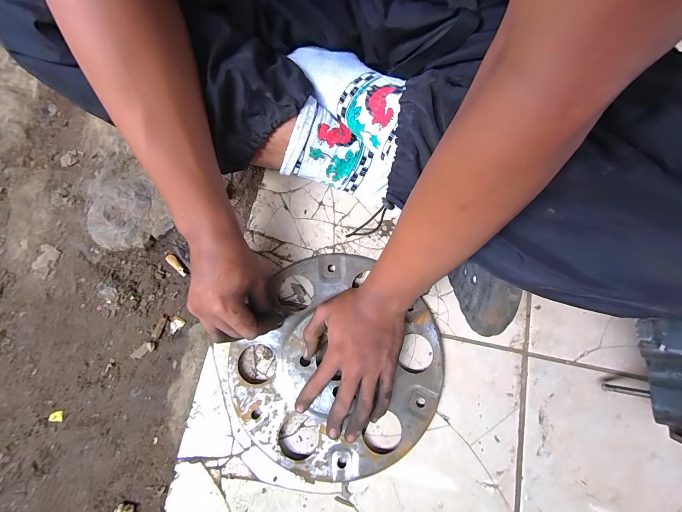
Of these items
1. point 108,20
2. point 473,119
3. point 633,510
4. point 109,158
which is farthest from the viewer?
point 109,158

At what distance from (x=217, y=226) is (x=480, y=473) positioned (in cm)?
41.0

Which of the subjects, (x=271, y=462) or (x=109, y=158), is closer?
(x=271, y=462)

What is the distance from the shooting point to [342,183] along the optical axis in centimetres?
38.0

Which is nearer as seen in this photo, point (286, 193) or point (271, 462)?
point (271, 462)

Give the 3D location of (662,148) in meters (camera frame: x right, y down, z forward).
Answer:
(0.186, -0.063, 0.173)

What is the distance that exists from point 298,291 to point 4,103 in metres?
0.540

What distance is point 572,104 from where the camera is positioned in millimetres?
137

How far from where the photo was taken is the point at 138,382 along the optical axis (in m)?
0.374

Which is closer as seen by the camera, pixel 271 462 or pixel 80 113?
pixel 271 462

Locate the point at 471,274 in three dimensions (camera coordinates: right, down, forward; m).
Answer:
(0.138, 0.020, 0.317)

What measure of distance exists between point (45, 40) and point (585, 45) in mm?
377

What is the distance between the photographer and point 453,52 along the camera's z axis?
0.313m

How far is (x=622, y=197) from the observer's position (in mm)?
185

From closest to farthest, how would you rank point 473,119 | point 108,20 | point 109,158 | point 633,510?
point 473,119 → point 108,20 → point 633,510 → point 109,158

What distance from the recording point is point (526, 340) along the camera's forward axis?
15.37 inches

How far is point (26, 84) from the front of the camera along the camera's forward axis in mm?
471

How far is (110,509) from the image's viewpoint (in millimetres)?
340

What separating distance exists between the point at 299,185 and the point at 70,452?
0.433 metres

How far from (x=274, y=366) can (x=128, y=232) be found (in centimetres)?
26.0

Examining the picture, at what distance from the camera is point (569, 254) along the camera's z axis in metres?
0.215

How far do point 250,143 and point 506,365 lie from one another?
0.414 meters

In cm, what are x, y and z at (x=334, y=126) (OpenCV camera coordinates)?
(-0.8, -15.2, 35.1)
